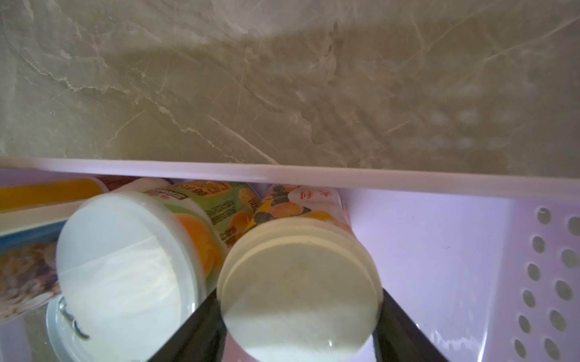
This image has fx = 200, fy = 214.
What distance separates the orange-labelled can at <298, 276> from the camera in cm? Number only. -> 7.0
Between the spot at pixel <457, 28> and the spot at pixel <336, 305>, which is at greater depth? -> spot at pixel <457, 28>
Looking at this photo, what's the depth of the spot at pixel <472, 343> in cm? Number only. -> 14.5
